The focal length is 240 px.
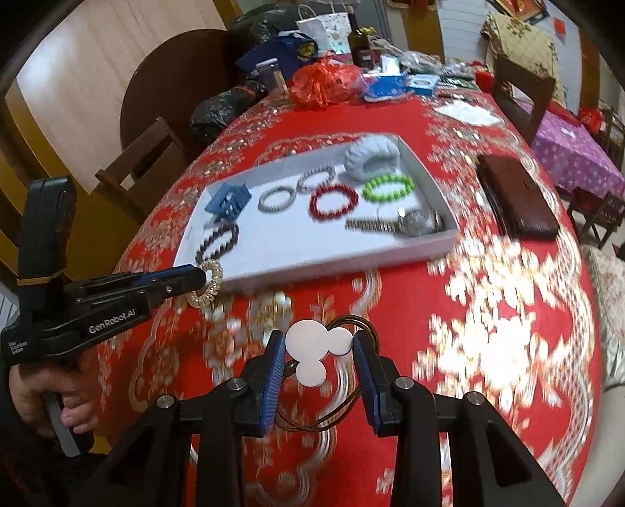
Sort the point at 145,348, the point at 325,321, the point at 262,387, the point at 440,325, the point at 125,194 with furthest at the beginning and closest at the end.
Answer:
the point at 125,194 > the point at 145,348 > the point at 325,321 > the point at 440,325 > the point at 262,387

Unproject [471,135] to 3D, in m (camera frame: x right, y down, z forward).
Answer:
(0.307, -0.278, 0.335)

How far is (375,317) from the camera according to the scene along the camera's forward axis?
0.700ft

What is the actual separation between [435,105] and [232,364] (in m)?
0.686

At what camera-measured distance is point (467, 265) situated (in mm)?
212

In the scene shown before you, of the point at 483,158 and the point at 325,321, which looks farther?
the point at 483,158

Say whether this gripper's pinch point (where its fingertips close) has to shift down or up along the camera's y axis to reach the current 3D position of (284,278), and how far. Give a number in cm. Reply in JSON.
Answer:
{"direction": "up", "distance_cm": 3.5}

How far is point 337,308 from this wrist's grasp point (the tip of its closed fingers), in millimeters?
102

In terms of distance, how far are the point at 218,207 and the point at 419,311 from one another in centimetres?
31.2

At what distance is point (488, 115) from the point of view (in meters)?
0.371

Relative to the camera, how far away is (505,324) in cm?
17.0

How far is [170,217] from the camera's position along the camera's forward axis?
42.9 cm

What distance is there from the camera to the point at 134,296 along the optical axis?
115 mm

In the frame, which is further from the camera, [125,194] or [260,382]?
[125,194]

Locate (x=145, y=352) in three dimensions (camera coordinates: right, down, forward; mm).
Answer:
(-235, 105, 263)

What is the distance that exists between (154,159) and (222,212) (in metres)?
0.812

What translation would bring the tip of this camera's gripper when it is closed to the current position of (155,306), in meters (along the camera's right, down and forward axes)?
(-0.109, -0.017, 0.008)

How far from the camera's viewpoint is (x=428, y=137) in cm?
35.2

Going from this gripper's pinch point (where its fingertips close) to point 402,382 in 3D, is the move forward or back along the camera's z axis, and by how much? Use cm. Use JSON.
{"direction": "back", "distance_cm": 5.6}

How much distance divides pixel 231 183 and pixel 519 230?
1.396ft

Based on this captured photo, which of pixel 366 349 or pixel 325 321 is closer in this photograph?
pixel 366 349

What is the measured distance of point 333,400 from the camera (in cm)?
18.3

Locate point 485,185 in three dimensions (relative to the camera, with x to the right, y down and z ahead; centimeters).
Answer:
(24.0, -12.9, 25.8)

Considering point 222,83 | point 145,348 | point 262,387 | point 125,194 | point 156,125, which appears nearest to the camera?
point 262,387

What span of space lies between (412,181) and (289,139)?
0.314 m

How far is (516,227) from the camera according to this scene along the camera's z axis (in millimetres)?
203

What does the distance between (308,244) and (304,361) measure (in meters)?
0.178
